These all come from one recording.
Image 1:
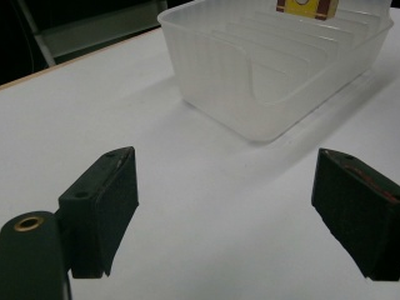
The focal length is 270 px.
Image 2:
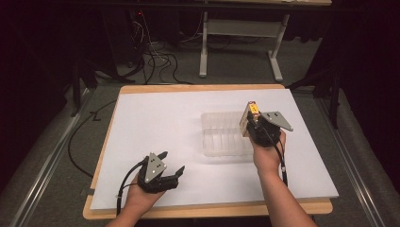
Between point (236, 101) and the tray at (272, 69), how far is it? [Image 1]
Around 14.0 centimeters.
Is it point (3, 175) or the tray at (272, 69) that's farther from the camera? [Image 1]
I'd go with the tray at (272, 69).
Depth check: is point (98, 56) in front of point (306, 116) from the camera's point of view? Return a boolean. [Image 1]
False
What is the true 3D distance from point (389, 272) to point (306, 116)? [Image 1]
The distance is about 22.1 centimeters.
